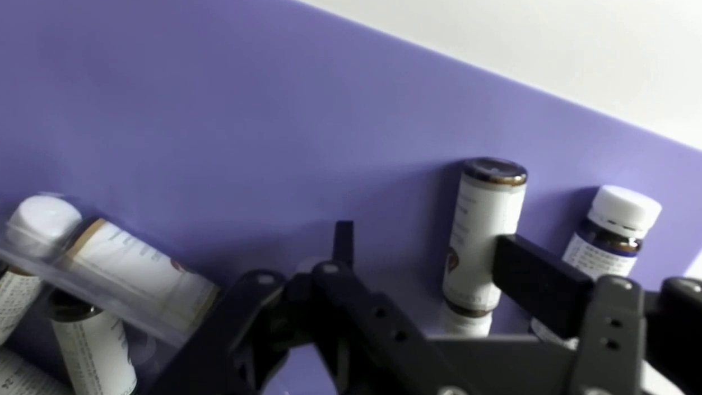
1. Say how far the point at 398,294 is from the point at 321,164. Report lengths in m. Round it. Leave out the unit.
0.07
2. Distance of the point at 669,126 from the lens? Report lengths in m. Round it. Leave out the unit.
0.17
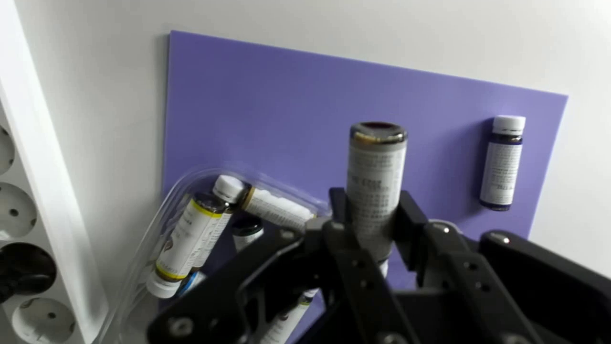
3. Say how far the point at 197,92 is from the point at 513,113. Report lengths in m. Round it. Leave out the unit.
0.26
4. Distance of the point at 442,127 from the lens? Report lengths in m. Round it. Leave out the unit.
0.29
